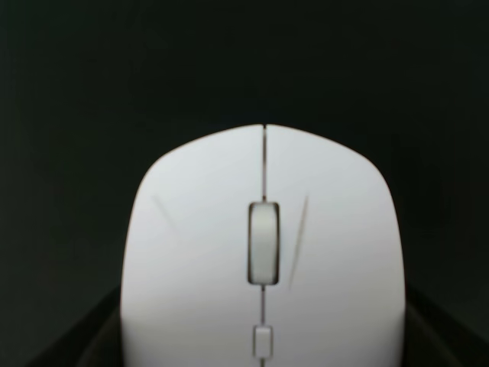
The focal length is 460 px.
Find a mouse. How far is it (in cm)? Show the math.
Pixel: (263, 254)
Endpoints: (126, 245), (400, 245)
Apparent size = 400 - 126 = 274 px
Actual size: about 6.0 cm
Distance from the camera = focal length * actual size / apparent size = 460 * 6.0 / 274 = 10.1 cm
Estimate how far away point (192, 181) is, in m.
0.104
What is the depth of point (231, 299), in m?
0.099
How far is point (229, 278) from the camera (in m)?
0.099
